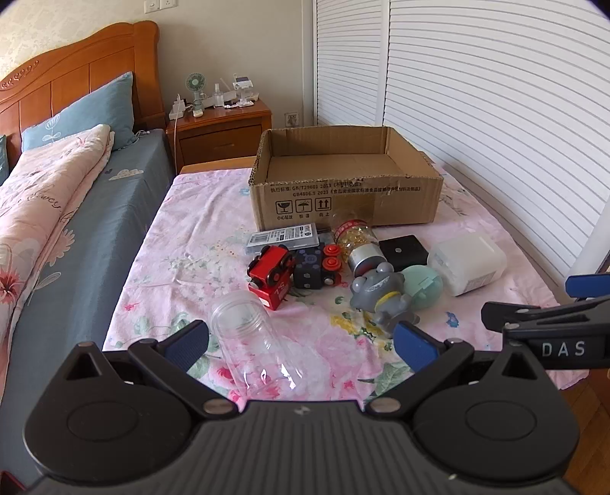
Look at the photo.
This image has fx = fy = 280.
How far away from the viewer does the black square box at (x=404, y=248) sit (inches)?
Looks like 13 in.

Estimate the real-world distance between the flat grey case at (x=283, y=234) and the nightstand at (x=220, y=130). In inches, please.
Roughly 39 in in a straight line.

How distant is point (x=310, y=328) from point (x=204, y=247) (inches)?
It comes to 7 in.

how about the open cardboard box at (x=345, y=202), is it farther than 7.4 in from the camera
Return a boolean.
true

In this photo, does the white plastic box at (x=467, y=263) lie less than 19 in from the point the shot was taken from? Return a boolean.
true

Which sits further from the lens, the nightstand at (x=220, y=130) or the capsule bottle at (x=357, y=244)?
My answer is the nightstand.

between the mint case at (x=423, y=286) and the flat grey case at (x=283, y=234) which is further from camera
It would be the flat grey case.

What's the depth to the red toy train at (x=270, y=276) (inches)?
Roughly 10 in from the viewpoint.

